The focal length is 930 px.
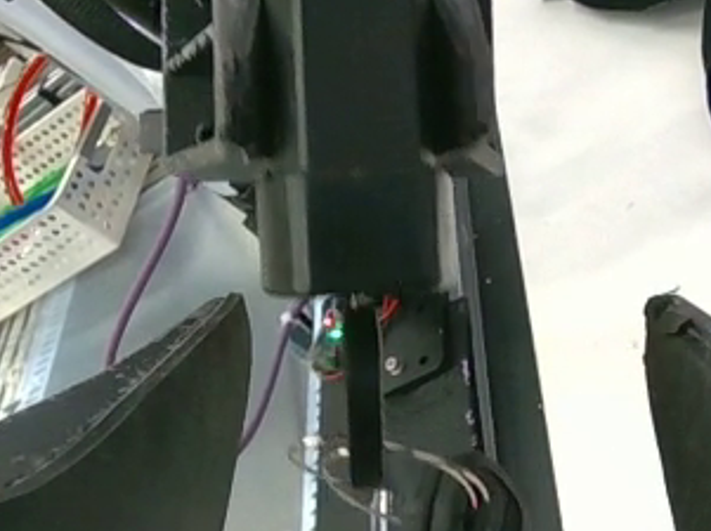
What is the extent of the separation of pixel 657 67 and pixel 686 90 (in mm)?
34

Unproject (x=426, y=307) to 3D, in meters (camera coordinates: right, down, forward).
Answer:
(0.046, 0.026, 0.581)

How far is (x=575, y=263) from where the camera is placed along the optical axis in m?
0.531

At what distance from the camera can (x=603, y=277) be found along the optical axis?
1.673ft

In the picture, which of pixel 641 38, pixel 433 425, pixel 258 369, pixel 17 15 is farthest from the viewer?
pixel 258 369

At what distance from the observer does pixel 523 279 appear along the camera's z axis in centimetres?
55.5

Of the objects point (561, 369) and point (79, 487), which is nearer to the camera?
point (79, 487)

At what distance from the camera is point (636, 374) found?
0.463 metres

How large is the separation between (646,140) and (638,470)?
20.7 centimetres

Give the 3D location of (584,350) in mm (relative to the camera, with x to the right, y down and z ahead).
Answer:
(125, 46, 493)

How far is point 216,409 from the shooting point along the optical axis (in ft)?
0.428

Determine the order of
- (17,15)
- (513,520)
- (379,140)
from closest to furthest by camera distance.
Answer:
1. (379,140)
2. (513,520)
3. (17,15)

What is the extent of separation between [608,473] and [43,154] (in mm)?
858

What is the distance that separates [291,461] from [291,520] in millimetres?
40

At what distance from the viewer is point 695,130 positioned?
1.695 ft

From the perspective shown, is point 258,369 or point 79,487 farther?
point 258,369

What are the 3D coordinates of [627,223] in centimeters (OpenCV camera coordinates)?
(15.7, -2.4, 51.8)

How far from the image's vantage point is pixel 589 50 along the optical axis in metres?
0.619

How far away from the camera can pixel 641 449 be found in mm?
440

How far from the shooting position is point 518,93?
0.651 metres

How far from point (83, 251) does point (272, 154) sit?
85.7 cm

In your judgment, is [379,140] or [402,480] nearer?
[379,140]

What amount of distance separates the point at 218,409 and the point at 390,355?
45.3 centimetres
